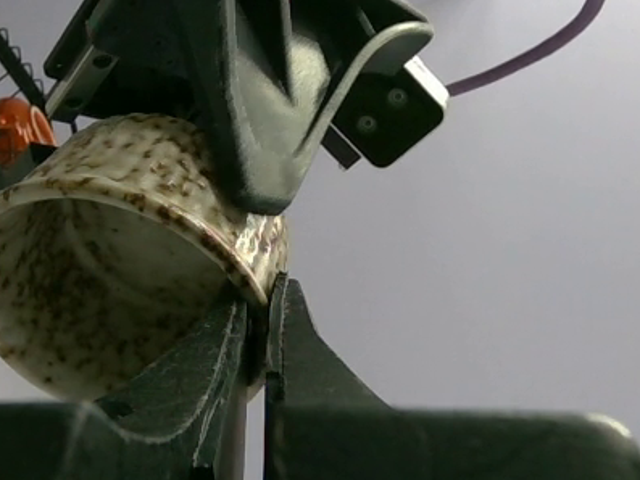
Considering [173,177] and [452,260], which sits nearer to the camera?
[173,177]

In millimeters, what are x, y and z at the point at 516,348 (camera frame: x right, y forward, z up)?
(205, 680, -113)

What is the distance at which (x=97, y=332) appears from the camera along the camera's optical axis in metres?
0.169

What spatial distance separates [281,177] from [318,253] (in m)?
0.625

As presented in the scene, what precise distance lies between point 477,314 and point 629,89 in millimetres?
360

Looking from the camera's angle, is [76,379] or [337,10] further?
[337,10]

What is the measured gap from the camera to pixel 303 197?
2.622 feet

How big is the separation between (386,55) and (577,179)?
24.11 inches

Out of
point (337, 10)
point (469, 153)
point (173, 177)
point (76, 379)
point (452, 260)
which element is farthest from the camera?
point (469, 153)

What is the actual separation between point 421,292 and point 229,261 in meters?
0.614

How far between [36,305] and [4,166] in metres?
0.419

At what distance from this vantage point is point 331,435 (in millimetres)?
34

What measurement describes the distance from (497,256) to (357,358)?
196mm

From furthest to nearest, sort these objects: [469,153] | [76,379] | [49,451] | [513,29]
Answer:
[513,29], [469,153], [76,379], [49,451]

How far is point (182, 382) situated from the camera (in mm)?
86

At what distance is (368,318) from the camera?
71.8 centimetres

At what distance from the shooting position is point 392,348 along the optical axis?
699 mm

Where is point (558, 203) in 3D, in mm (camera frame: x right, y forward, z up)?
(275, 746, 43)

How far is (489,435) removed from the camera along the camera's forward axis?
1.37 inches

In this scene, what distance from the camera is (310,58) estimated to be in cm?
17.5

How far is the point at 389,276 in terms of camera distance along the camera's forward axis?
2.416 ft

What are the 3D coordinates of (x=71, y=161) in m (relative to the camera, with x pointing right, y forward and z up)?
(-0.052, 0.128, 0.016)

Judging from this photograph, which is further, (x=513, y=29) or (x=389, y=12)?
(x=513, y=29)
